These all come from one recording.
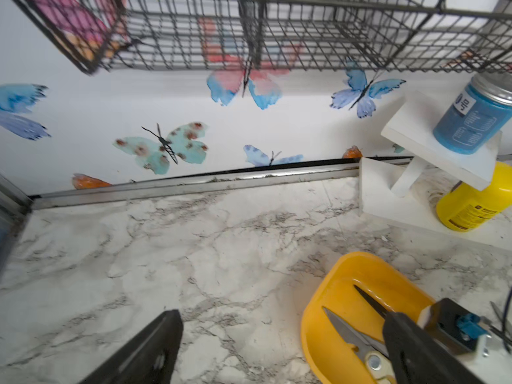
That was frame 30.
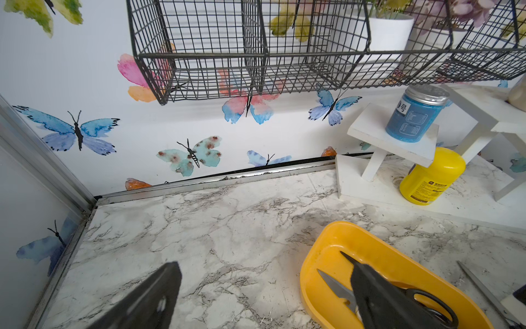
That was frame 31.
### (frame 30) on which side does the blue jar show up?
right

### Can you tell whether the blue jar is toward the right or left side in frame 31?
right

